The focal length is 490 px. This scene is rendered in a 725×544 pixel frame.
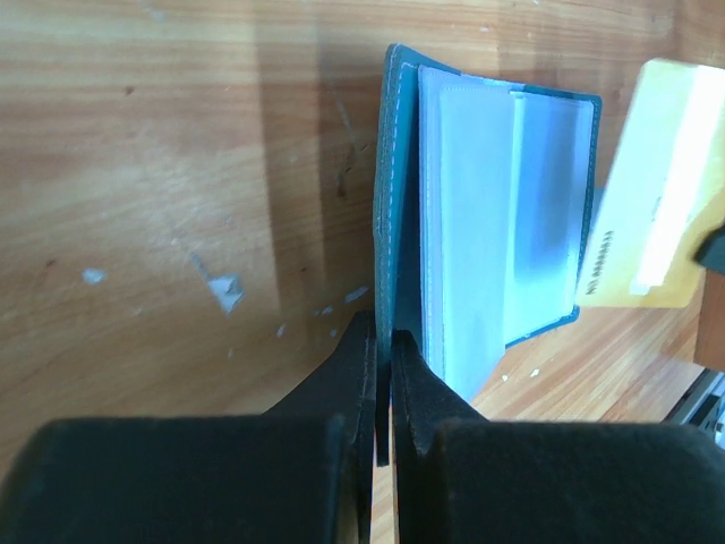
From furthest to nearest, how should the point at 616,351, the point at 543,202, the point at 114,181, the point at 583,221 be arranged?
the point at 616,351 → the point at 583,221 → the point at 543,202 → the point at 114,181

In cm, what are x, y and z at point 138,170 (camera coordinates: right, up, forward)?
(-4.6, 2.1, 10.4)

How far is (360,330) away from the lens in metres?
0.136

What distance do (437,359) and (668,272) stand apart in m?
0.111

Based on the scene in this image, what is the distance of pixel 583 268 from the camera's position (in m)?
0.175

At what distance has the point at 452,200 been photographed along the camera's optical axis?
4.71 inches

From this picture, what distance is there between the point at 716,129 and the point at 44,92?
7.53 inches

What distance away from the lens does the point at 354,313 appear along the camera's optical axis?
0.492 feet

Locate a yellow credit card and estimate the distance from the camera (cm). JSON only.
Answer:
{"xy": [683, 187], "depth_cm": 16.6}

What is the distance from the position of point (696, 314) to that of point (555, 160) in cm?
30.8

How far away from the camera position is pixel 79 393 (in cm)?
10.5

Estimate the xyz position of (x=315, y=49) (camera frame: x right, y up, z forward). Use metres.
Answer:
(-0.012, 0.056, 0.125)

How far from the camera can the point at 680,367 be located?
39.8cm

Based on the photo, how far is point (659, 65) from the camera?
0.497 ft

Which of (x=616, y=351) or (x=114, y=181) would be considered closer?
(x=114, y=181)

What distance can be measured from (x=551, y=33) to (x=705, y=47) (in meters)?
0.191

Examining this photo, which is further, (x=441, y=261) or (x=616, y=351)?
(x=616, y=351)

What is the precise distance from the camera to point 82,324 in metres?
0.103
